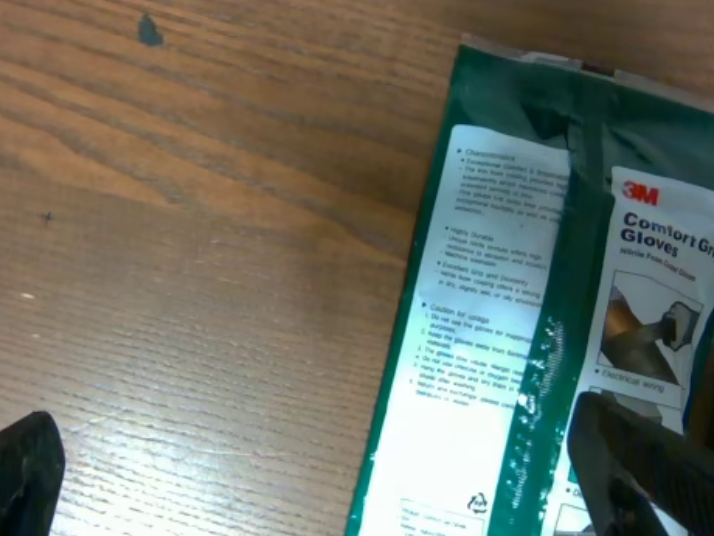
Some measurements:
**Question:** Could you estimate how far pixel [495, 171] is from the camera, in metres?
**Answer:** 0.221 metres

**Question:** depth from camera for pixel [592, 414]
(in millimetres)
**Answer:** 93 millimetres

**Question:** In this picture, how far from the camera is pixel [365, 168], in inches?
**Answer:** 8.9 inches

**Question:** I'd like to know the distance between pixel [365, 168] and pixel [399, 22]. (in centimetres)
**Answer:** 7.0 centimetres

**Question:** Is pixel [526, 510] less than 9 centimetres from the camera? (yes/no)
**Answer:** no

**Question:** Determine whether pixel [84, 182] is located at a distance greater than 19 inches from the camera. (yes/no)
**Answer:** no

